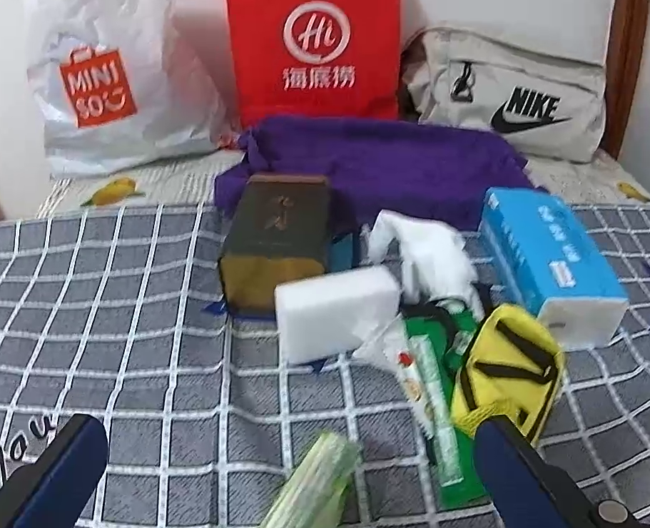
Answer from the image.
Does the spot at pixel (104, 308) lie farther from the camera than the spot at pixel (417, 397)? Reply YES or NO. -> YES.
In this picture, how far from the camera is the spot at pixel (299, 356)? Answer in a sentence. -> The spot at pixel (299, 356) sits about 11.7 in away.
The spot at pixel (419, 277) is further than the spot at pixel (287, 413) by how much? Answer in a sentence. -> The gap is 2.2 in.
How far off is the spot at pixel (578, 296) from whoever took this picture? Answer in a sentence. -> The depth is 11.3 in.
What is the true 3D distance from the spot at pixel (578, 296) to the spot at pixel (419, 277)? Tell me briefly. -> roughly 5.0 in
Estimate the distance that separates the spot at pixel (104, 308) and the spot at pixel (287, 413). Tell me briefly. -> Around 7.5 in.
